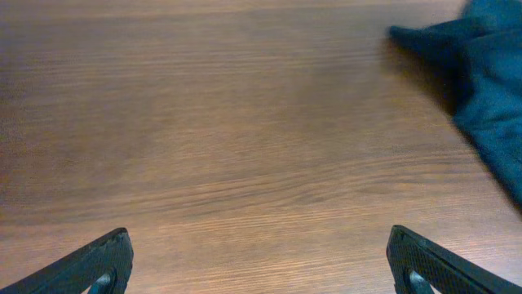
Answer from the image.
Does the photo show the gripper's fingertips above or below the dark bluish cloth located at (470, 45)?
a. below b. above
a

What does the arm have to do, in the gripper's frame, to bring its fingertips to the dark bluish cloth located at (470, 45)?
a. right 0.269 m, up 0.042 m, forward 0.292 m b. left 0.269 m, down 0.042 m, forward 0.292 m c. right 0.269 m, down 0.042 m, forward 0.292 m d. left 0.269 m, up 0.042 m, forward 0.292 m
a

